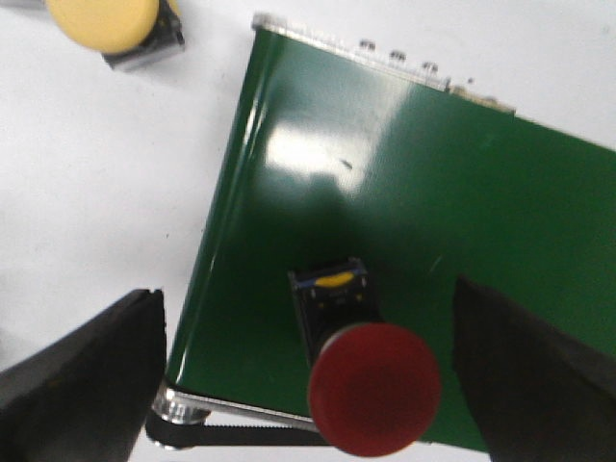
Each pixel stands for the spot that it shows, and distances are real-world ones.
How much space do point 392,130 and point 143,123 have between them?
0.133 meters

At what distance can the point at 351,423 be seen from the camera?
13.1cm

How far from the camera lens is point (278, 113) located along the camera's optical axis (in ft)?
0.618

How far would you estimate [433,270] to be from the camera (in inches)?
8.24

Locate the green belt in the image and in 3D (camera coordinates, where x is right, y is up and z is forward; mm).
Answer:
(404,231), at (42, -9, 204)

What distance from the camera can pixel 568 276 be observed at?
21.8cm

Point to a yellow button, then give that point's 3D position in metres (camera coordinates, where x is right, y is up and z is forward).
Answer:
(107,24), at (-0.072, 0.066, 0.170)

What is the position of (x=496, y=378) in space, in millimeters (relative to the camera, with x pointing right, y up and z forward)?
(38, -34, 96)

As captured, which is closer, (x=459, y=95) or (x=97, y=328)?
(x=97, y=328)

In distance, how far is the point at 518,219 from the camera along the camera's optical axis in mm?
210

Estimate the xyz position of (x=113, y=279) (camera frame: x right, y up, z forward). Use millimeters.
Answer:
(-107, -38, 260)

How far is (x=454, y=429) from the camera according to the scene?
0.738ft

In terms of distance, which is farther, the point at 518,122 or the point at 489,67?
the point at 489,67

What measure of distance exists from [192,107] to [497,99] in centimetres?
17.0

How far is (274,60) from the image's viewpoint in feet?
0.604

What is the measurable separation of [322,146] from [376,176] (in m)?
0.026

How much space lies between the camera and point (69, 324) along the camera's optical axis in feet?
0.857

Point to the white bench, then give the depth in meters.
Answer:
(96, 172), 0.250 meters

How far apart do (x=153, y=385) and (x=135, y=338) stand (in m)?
0.016

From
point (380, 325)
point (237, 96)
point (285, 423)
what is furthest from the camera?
point (237, 96)
